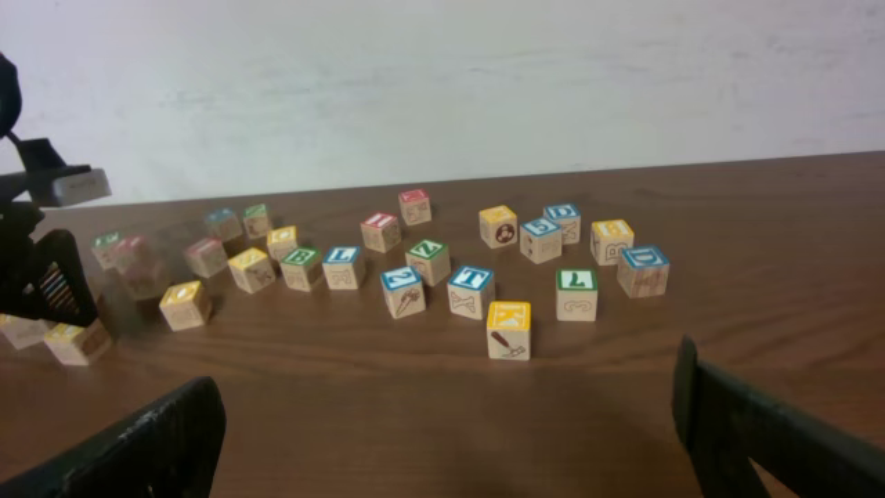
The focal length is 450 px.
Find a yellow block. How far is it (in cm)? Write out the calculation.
Position in the image: (508, 311)
Edge pixels: (488, 316), (530, 316)
Span in pixels = 530 − 488 = 42 px
Real span ≈ 2.9 cm
Depth = focal length × real span / span in pixels = 450 × 2.9 / 42 = 31.1 cm
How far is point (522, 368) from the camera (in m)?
0.32
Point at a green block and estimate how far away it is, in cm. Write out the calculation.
Position in the image: (575, 278)
Edge pixels: (557, 279), (596, 279)
Span in pixels = 596 − 557 = 39 px
Real span ≈ 2.9 cm
Depth = focal length × real span / span in pixels = 450 × 2.9 / 39 = 33.5 cm
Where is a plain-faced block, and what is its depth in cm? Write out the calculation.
Position in the image: (643, 264)
Edge pixels: (643, 246), (643, 296)
Span in pixels = 296 − 246 = 50 px
Real span ≈ 4.1 cm
Depth = focal length × real span / span in pixels = 450 × 4.1 / 50 = 36.9 cm
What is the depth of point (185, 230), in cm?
58.6
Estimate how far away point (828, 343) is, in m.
0.30
